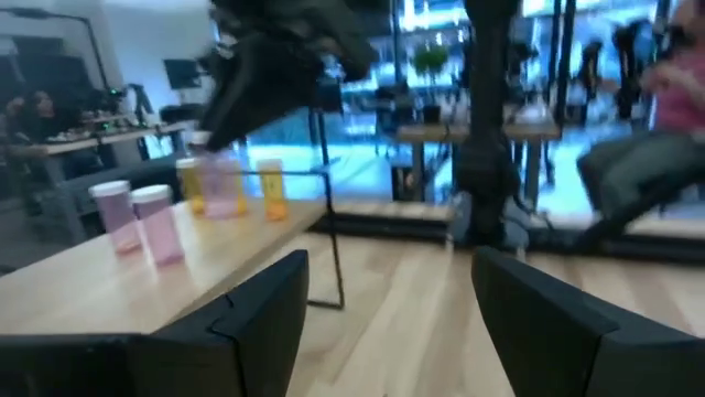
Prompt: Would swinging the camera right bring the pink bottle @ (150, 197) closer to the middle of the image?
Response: No.

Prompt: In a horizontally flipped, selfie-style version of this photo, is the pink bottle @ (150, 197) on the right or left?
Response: Right.

